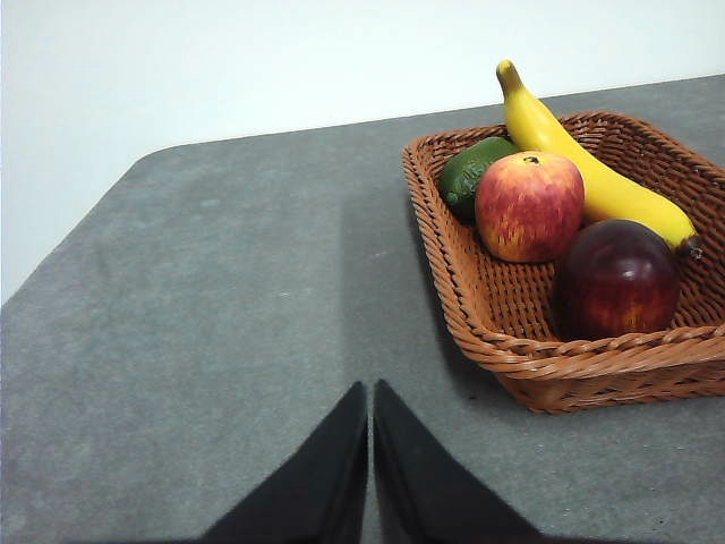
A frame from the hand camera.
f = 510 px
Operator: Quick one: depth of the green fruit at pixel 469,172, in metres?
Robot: roughly 0.381 m
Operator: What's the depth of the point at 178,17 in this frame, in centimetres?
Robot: roughly 61.4 cm
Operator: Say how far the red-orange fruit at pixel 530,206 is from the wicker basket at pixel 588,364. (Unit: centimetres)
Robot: roughly 13.6 cm
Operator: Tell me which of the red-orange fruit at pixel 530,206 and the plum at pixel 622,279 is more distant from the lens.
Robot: the red-orange fruit
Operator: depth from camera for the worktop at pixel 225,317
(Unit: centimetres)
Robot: roughly 35.6 cm
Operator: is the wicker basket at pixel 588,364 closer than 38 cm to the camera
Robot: yes
